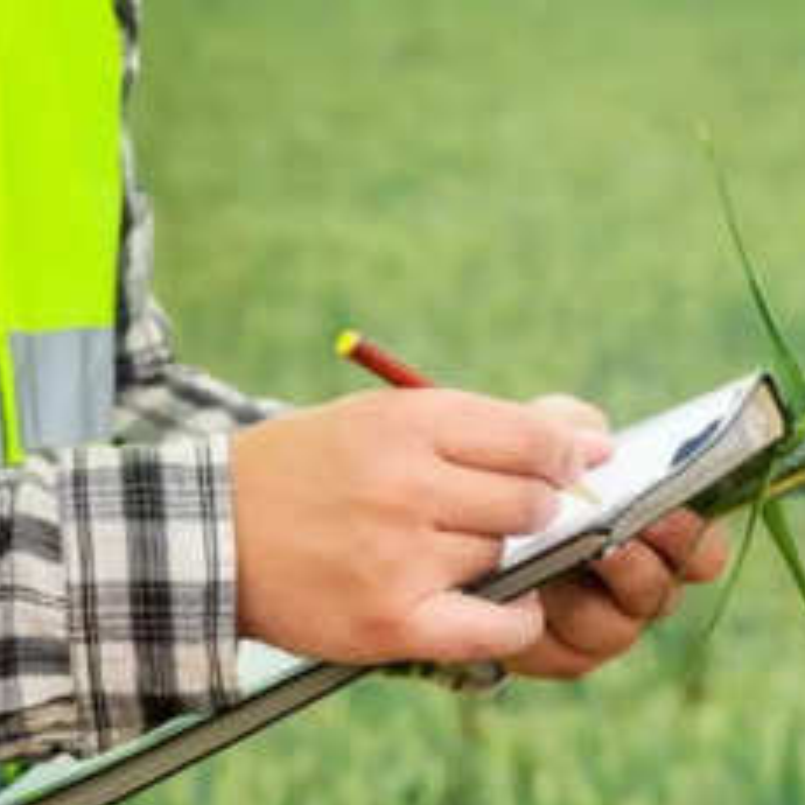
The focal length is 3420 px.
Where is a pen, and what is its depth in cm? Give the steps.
Location: (411, 379)
Endpoints: (341, 334), (596, 502)
Size in the image = √((596 - 341)² + (502 - 334)²) = 305 px
Physical size ≈ 9.4 cm
Depth = focal length × physical size / size in the image = 3420 × 9.4 / 305 = 105.4 cm
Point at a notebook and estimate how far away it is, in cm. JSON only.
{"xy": [299, 684], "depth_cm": 97.9}
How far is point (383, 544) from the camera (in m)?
0.962
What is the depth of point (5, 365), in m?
1.032
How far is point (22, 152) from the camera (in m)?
1.040
